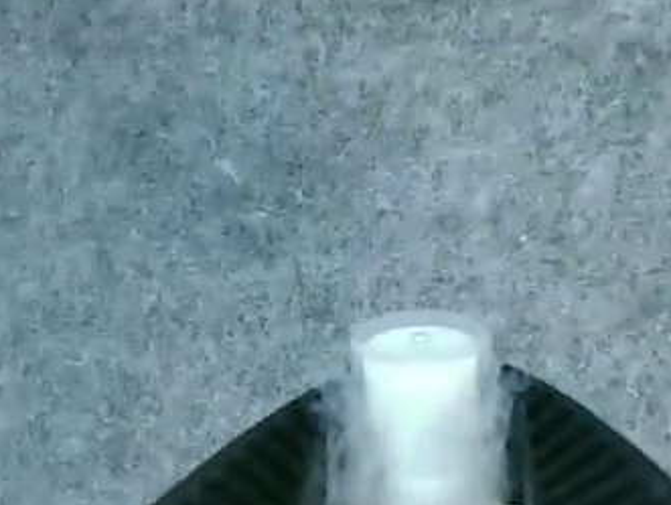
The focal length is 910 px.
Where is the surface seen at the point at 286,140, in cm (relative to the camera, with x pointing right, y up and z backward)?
(-1.0, 2.3, -19.3)

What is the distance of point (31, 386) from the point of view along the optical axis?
22.2 cm

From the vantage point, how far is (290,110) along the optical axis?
7.57 inches

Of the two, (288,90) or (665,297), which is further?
(288,90)

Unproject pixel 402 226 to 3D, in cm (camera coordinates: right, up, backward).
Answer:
(1.4, 0.5, -18.7)

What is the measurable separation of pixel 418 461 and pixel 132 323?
10.8cm

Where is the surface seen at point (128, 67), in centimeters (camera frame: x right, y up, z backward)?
(-4.4, 4.0, -20.3)

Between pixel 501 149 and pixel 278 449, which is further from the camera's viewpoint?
pixel 501 149

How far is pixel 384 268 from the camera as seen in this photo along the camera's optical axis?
189mm

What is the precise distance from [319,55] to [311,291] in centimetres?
4.9

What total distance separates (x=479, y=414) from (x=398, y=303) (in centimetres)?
7.0

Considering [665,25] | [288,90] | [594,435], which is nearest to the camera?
[594,435]

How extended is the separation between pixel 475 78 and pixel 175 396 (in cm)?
9.7

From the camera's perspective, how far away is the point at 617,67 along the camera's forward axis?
0.556 feet

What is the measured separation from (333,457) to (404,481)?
10 mm

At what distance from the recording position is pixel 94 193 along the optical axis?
0.689 ft

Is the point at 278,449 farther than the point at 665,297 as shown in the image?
No

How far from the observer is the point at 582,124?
0.173 metres

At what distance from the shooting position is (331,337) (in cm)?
19.5

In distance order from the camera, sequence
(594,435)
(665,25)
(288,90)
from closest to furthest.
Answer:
(594,435), (665,25), (288,90)

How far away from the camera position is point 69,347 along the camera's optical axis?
21.7 cm

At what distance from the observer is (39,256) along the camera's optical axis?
0.217 m

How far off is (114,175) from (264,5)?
0.051 metres
